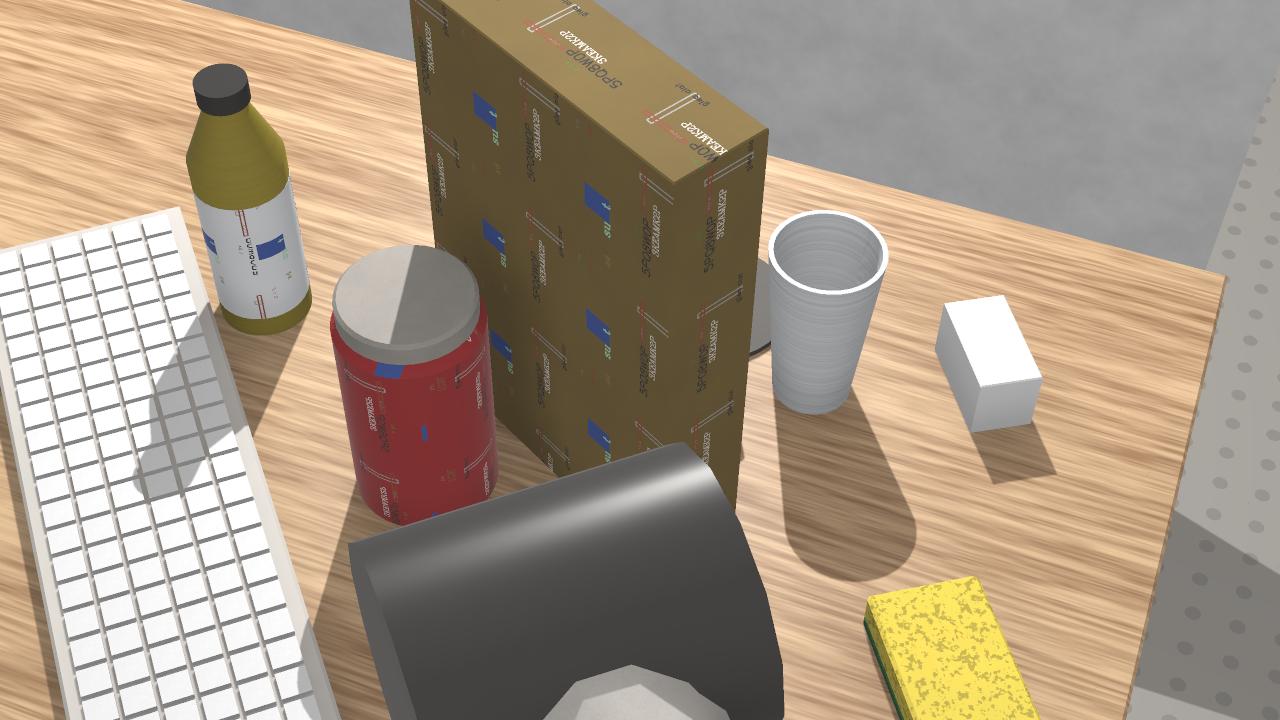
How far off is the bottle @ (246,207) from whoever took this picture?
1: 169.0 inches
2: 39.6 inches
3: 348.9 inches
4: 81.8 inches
2
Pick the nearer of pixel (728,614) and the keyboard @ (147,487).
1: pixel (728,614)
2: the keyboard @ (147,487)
1
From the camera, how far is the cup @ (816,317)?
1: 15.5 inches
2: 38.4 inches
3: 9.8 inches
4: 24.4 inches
2
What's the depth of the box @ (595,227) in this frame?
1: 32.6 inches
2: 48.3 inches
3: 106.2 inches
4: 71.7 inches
1
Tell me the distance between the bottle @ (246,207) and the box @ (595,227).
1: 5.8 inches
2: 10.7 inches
2
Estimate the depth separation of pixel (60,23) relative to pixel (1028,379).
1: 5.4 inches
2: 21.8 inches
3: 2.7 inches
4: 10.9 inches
4
